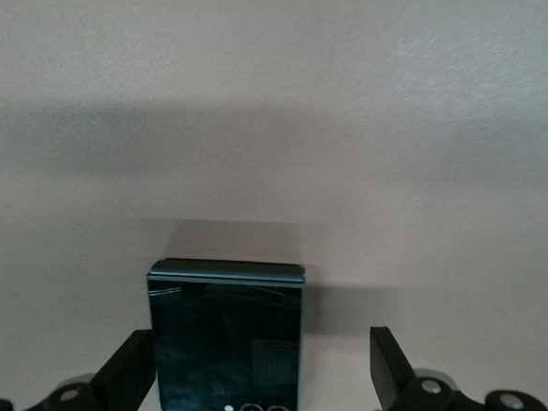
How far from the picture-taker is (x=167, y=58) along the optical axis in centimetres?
15.3

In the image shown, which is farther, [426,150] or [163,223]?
[163,223]

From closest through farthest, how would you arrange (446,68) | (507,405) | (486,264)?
(507,405), (446,68), (486,264)

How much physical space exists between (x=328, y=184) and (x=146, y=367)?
0.104 meters

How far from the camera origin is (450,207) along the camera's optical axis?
158mm

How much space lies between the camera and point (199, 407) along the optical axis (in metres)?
0.178

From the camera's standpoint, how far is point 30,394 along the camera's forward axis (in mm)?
208

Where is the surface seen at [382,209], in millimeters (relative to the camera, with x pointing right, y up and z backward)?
(48, -2, -161)

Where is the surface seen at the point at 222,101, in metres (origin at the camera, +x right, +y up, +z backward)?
(-0.022, 0.044, -0.155)

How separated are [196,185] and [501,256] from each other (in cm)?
14.2

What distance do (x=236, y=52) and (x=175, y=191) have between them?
66 mm

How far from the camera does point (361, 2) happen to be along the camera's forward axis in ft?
0.459

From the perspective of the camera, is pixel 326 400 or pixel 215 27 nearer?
pixel 215 27

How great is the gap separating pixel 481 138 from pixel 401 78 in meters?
0.042

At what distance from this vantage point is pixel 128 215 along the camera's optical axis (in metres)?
0.173

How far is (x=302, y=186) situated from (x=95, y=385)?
0.343 ft

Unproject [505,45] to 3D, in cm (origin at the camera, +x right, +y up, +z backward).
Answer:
(9.1, 6.3, -13.9)

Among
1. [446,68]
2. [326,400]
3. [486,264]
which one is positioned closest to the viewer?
[446,68]

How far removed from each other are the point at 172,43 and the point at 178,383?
0.153 m

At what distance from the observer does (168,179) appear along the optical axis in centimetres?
16.7

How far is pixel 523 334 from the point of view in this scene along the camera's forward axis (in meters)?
0.171

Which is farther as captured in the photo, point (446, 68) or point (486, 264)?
point (486, 264)

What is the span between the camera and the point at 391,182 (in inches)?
6.20
